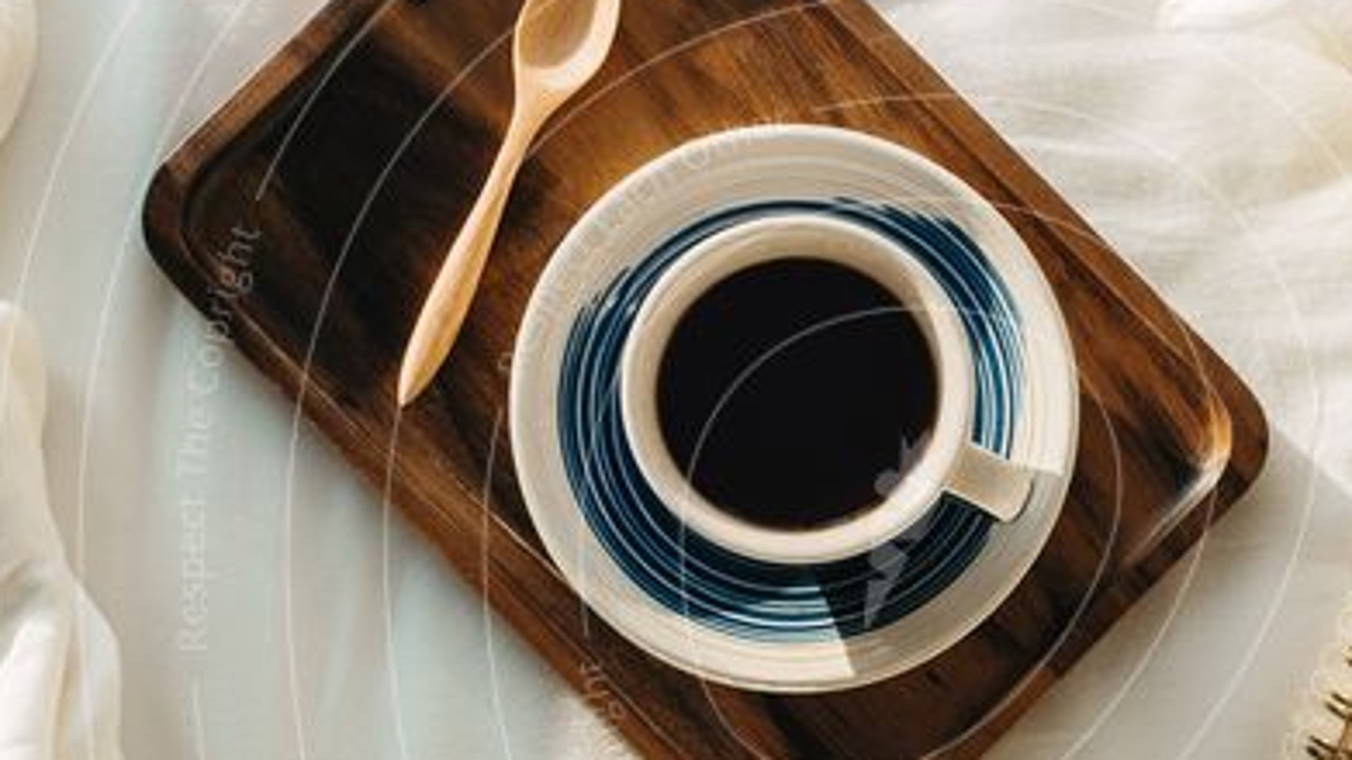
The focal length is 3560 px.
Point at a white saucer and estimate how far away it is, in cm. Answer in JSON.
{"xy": [662, 222], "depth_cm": 89.3}
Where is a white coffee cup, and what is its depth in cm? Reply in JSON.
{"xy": [921, 461], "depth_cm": 88.3}
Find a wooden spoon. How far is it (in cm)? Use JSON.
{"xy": [541, 88], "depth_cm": 92.3}
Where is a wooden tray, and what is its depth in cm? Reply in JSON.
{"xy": [682, 60], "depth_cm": 93.5}
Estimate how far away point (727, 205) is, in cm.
89.4
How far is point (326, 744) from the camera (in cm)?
95.3
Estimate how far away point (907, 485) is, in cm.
87.6
